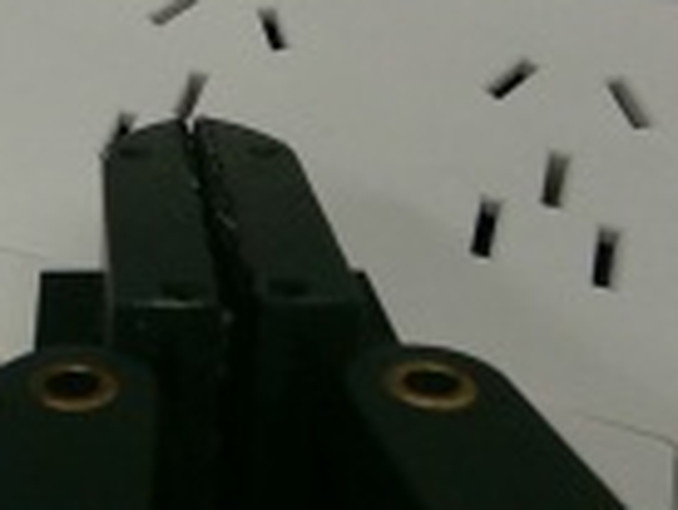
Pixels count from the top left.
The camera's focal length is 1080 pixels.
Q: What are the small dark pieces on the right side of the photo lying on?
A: They are lying on a pale, light-grey surface.
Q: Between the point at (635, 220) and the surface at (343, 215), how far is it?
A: 32 mm
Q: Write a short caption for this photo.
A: A dark two-fingered gripper reaches over a pale surface scattered with small dark pieces.
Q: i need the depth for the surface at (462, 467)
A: 66 mm
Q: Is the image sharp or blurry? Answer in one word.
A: Blurry
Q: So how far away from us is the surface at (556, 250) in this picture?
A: 125 mm
